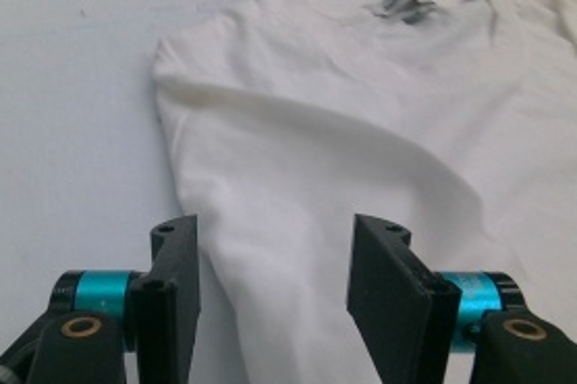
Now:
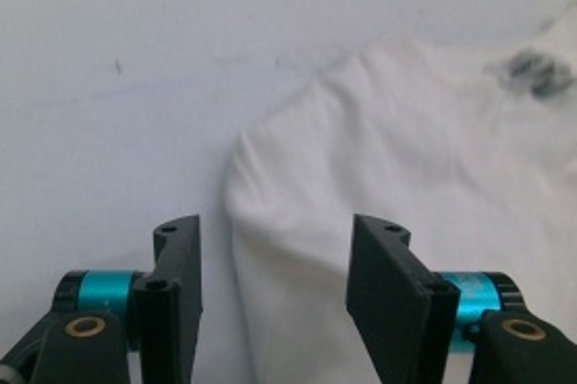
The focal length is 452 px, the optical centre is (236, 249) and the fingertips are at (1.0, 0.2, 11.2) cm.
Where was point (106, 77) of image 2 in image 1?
[75, 19]
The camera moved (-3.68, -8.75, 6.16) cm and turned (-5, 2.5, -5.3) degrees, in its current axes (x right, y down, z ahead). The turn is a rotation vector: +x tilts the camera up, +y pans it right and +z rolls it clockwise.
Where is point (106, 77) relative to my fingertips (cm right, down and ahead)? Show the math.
In image 1: (75, 19)
Lens distortion: small
Without the rotation = (75, 19) rotated by (5, -2.5, 5.3) degrees = (69, -54)
Disparity in y = -54 - 77 = -131 px
Pixels from centre = -54 - 249 = -303 px
Depth = (focal length * move down - pixels from centre * move ahead) / disparity = (452 * (-8.75) - (-303) * 6.16) / (-131) = (-3955 - (-1866.48)) / (-131) = -2088.52 / (-131) = 15.9 cm
Right of the camera = (x - centre x) * depth / focal length = (106 - 236) * 15.9 / 452 = -4.6 cm
Down from the camera = (y - centre y) * depth / focal length = (77 - 249) * 15.9 / 452 = -6.1 cm
Offset = (right, down, depth) - fingertips = (-4.6, -6.1, 15.9) - (1.0, 0.2, 11.2) = (-5.6, -6.3, 4.7) cm
Between the fingers? no
